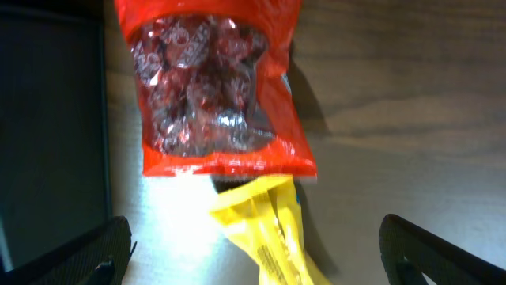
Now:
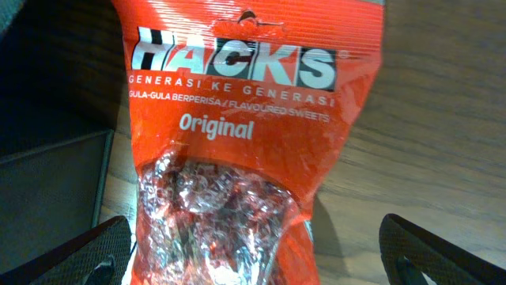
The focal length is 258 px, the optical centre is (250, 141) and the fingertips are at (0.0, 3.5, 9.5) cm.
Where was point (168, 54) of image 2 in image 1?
out of view
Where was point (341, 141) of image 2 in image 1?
out of view
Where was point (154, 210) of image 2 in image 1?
[149, 77]
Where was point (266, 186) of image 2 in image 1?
[239, 28]
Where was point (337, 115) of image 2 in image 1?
out of view
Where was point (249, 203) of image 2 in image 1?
[227, 49]
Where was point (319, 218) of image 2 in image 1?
[296, 80]
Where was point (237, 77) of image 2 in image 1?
out of view
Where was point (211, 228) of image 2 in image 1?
[200, 85]
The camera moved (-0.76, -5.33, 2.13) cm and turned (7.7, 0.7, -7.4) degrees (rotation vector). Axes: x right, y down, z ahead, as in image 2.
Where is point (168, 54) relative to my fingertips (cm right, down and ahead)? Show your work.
Same point in image 1: out of view, so can't triangulate
Estimated depth ≈ 11.0 cm
Right of the camera = (x - centre x) × depth / focal length = (168 - 250) × 11.0 / 258 = -3.5 cm
Down from the camera = (y - centre y) × depth / focal length = (54 - 141) × 11.0 / 258 = -3.7 cm
From the fingertips = (right, down, depth) - fingertips = (-3.5, -3.7, 11.0) - (0.0, 3.5, 9.5) = (-3.5, -7.2, 1.5) cm
Is that point where the fingertips would close? no
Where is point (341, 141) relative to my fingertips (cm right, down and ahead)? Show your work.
Same point in image 1: out of view, so can't triangulate
Estimated depth ≈ 11.3 cm
Right of the camera = (x - centre x) × depth / focal length = (341 - 250) × 11.3 / 258 = 4.0 cm
Down from the camera = (y - centre y) × depth / focal length = (141 - 141) × 11.3 / 258 = 0.0 cm
From the fingertips = (right, down, depth) - fingertips = (4.0, 0.0, 11.3) - (0.0, 3.5, 9.5) = (4.0, -3.5, 1.8) cm
Is that point where the fingertips would close? no
